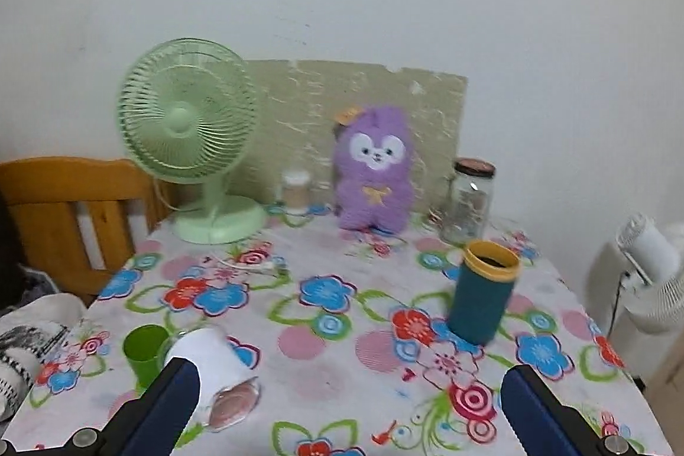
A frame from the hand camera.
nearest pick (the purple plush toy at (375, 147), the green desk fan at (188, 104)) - The green desk fan.
